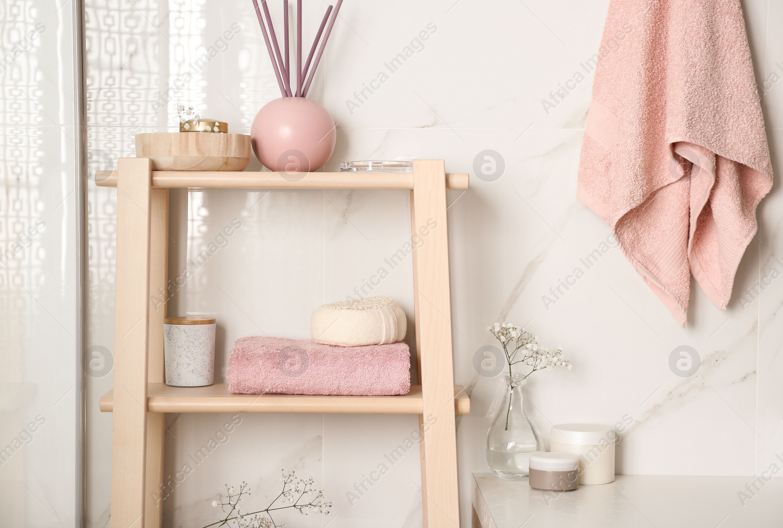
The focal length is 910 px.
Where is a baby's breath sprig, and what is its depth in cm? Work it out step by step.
Pixel: (525, 352)
Edges: (493, 325), (569, 370)
Size in the image = √((569 − 493)² + (370 − 325)²) = 88 px
Actual size ≈ 12.4 cm
Distance from the camera = focal length × actual size ÷ size in the image = 910 × 12.4 ÷ 88 = 128.2 cm
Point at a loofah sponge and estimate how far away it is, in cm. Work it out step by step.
Pixel: (358, 323)
Edges: (310, 325), (405, 319)
Size in the image = √((405 − 310)² + (325 − 319)²) = 95 px
Actual size ≈ 12.3 cm
Distance from the camera = focal length × actual size ÷ size in the image = 910 × 12.3 ÷ 95 = 117.8 cm
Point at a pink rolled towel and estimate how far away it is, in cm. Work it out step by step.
Pixel: (317, 368)
Edges: (229, 365), (409, 371)
Size in the image = √((409 − 229)² + (371 − 365)²) = 180 px
Actual size ≈ 22.7 cm
Distance from the camera = focal length × actual size ÷ size in the image = 910 × 22.7 ÷ 180 = 114.8 cm
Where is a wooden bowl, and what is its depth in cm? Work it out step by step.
Pixel: (194, 150)
Edges: (136, 149), (249, 152)
Size in the image = √((249 − 136)² + (152 − 149)²) = 113 px
Actual size ≈ 14.3 cm
Distance from the camera = focal length × actual size ÷ size in the image = 910 × 14.3 ÷ 113 = 115.2 cm
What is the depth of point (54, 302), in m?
1.165
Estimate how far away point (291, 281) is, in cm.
129.2
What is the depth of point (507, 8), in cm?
129.5
